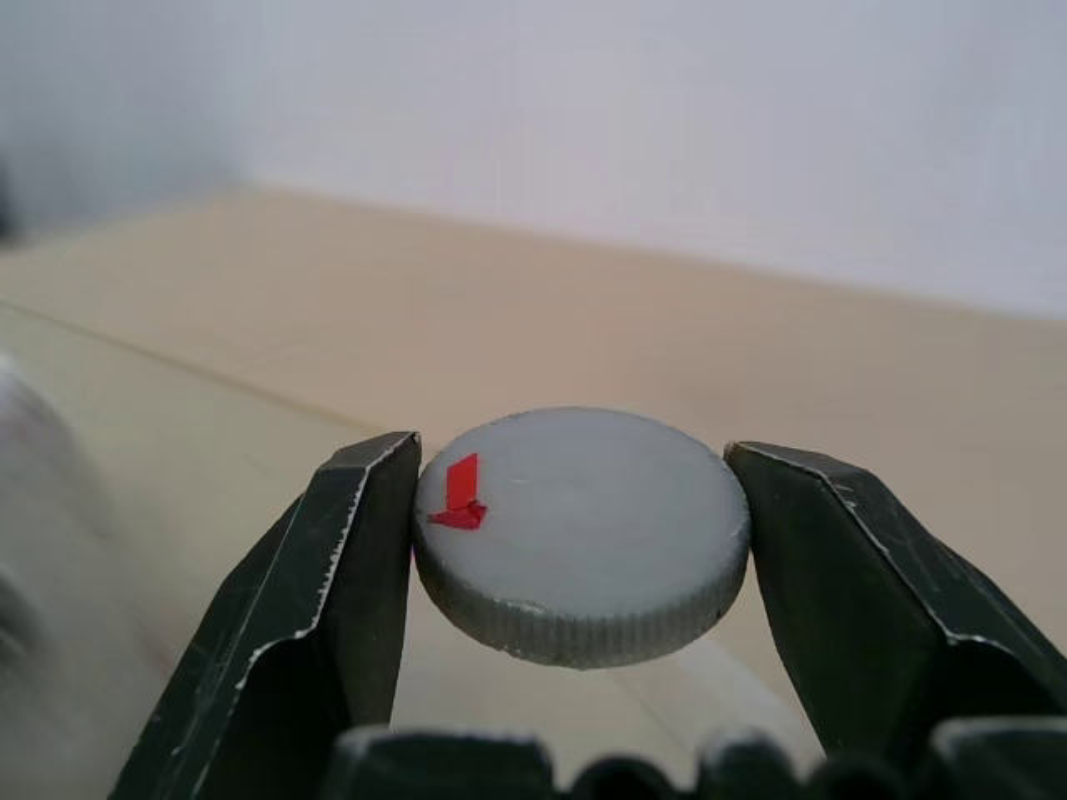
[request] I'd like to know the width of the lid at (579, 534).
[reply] 4.3 cm.
